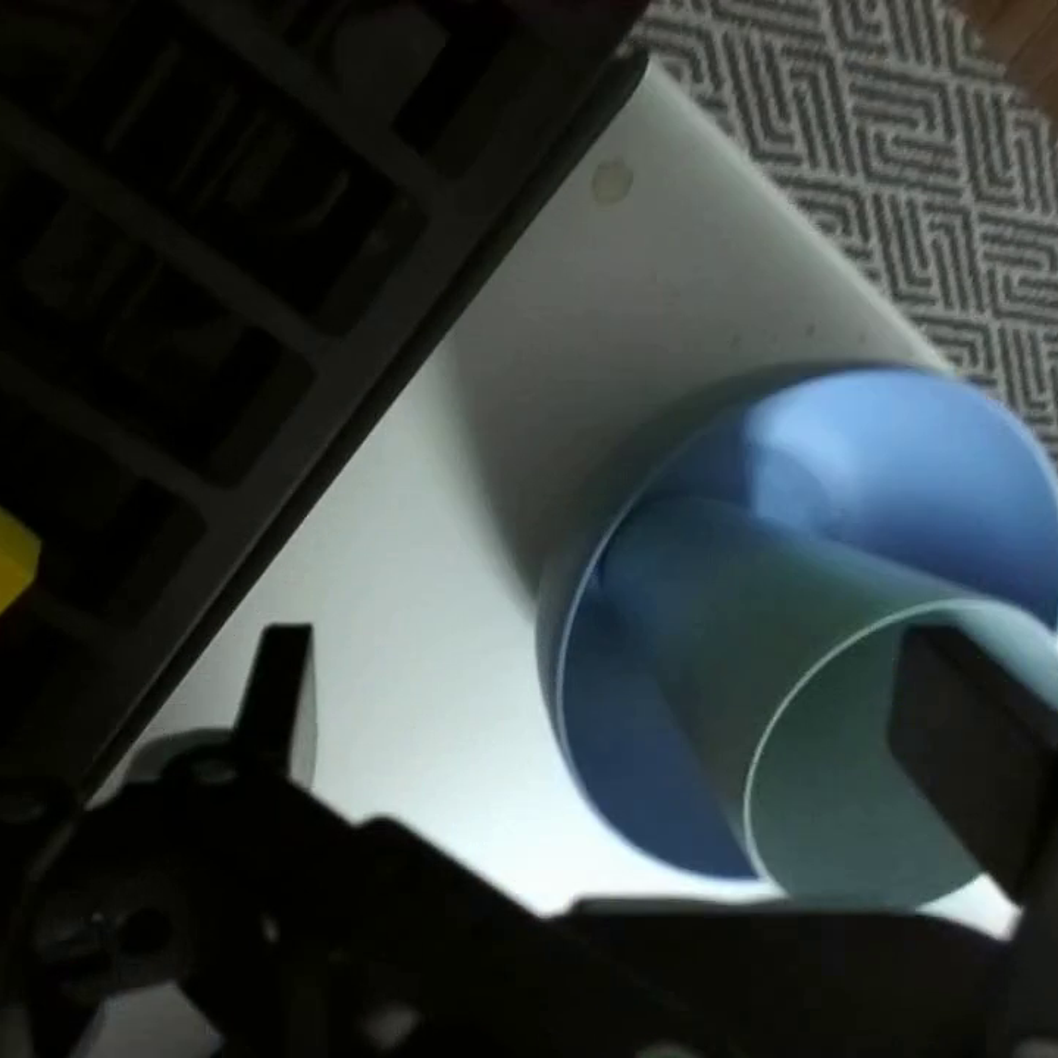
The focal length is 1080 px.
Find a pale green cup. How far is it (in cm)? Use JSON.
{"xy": [722, 617], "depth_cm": 27.8}
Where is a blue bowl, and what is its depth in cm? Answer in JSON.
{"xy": [957, 470], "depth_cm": 32.9}
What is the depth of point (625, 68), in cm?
31.1
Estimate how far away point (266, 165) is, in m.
0.295
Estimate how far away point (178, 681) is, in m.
0.345
